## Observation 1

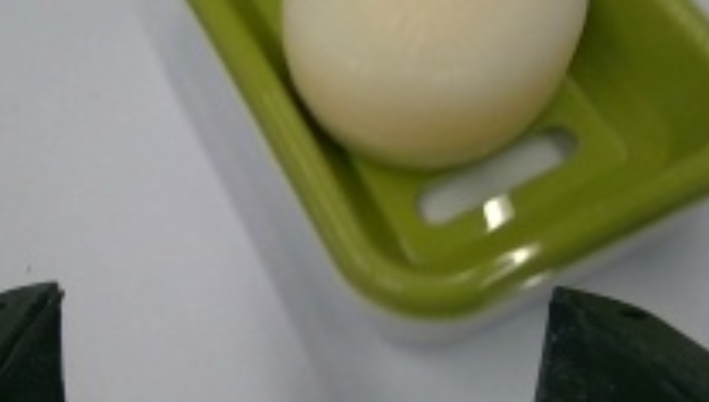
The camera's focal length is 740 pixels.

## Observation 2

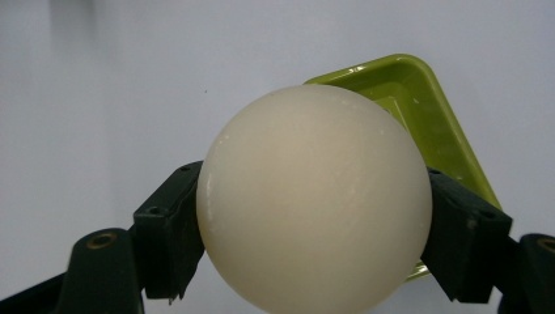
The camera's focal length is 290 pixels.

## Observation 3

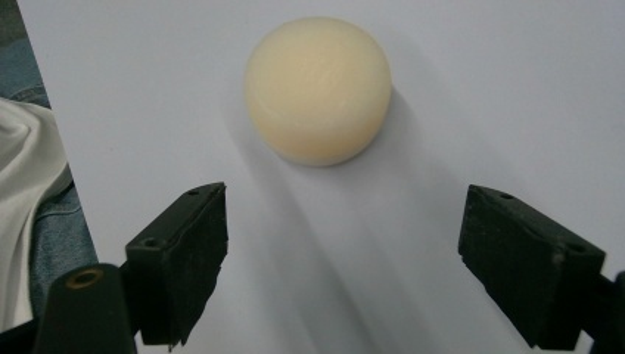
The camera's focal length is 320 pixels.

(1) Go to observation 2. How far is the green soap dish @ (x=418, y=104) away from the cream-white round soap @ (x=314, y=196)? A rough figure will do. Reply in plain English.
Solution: They're about 6 inches apart.
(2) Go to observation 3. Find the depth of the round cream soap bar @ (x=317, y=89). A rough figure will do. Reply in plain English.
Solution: Maybe 5 inches.
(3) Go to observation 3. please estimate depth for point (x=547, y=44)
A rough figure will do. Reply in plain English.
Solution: 7 inches from the camera.
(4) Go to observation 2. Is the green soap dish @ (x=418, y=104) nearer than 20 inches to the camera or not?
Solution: yes
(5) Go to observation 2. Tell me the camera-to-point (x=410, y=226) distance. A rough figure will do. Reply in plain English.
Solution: I'd say 3 inches.
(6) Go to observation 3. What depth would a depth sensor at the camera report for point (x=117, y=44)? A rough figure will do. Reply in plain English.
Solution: Close to 8 inches.
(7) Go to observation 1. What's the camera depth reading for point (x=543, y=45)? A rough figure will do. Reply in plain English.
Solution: Close to 6 inches.
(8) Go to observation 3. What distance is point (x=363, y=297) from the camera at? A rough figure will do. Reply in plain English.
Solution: Roughly 5 inches from the viewpoint.
